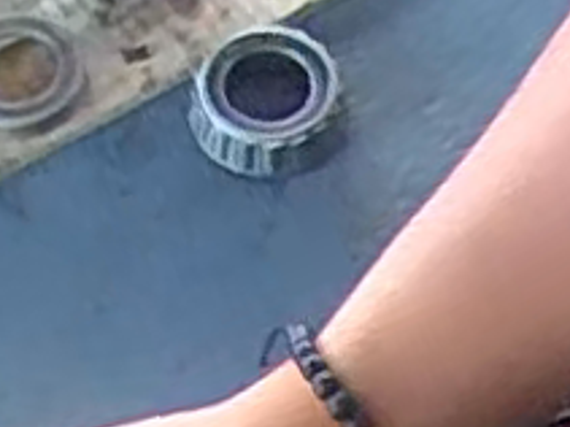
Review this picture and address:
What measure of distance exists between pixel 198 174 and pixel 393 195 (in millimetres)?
86

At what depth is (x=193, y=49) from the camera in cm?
70.8

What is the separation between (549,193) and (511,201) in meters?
0.01

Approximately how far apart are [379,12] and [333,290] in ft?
0.45

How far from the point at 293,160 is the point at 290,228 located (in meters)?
0.03

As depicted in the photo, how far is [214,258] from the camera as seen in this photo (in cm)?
67.0

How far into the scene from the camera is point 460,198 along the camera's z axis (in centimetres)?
41.9

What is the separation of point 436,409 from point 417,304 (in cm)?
2.7

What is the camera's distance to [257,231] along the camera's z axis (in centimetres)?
67.3

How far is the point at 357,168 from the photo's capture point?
680 mm

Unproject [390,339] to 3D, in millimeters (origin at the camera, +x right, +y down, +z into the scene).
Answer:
(27, 32, 403)

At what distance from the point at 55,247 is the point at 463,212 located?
292 mm

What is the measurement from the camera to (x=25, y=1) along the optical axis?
71.5 cm

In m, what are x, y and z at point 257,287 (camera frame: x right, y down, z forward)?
(-0.012, 0.032, 0.669)

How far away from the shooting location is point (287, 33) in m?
0.69

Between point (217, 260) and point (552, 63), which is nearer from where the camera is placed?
point (552, 63)

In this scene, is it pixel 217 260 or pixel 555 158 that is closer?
pixel 555 158

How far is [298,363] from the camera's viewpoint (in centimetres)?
40.4

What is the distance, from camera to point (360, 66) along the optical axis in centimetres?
70.2

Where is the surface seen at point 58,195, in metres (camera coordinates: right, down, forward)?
(-0.099, -0.008, 0.677)
